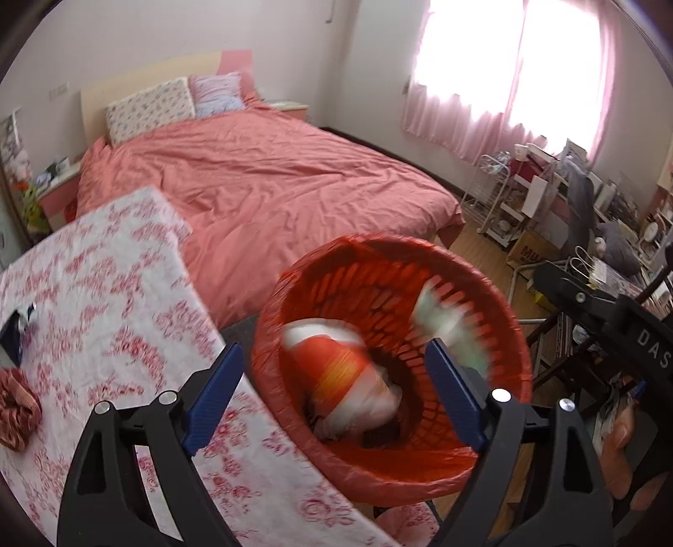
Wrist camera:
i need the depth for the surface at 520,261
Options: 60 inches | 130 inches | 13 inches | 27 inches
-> 60 inches
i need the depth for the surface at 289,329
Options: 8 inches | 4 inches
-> 8 inches
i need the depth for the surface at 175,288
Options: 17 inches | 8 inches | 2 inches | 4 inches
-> 8 inches
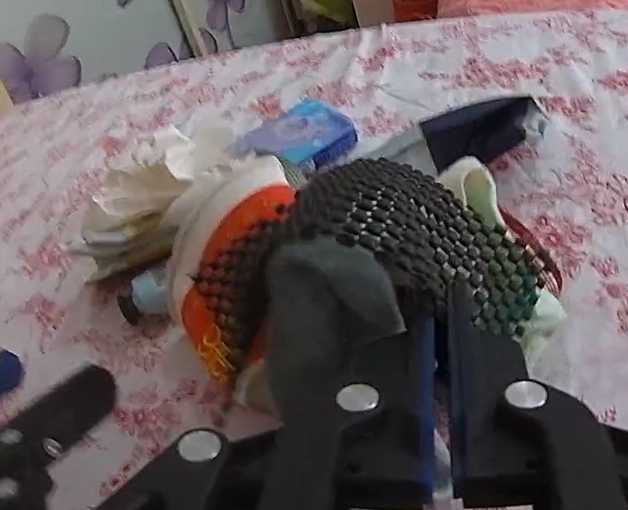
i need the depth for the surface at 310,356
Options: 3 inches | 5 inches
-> 5 inches
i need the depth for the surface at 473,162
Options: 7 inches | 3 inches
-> 7 inches
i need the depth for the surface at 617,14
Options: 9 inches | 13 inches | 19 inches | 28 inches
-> 13 inches
